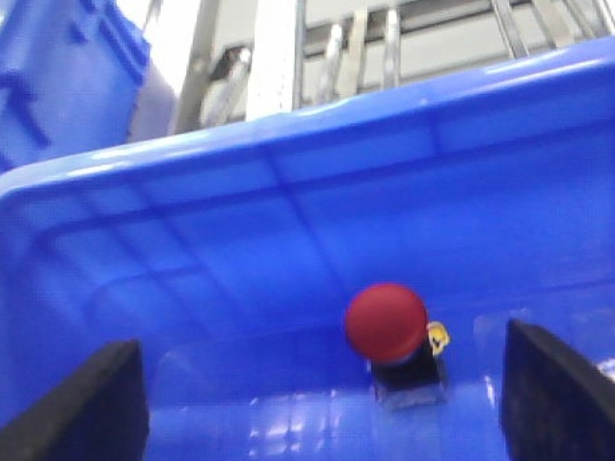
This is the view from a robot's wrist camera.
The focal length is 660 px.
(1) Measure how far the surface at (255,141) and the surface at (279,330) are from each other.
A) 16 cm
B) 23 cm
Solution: A
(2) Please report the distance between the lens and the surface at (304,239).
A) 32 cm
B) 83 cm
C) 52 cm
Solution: A
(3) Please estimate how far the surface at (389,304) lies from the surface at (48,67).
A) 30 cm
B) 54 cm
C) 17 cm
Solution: A
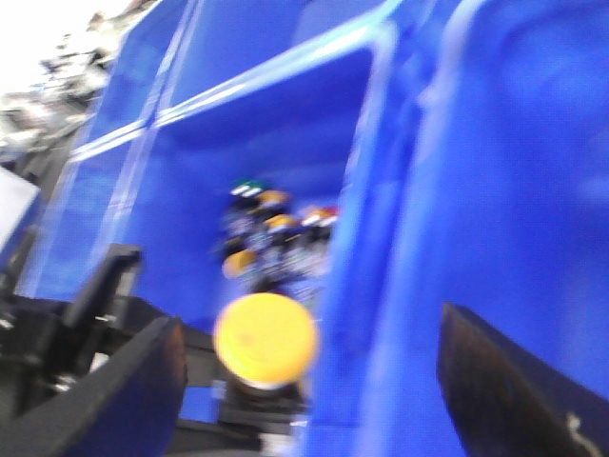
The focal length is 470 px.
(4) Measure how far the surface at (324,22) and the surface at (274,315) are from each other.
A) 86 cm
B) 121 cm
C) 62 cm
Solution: C
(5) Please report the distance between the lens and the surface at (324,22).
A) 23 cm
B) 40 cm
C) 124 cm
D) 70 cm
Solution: D
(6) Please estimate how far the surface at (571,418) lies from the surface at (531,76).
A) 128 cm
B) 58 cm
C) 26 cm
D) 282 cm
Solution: C
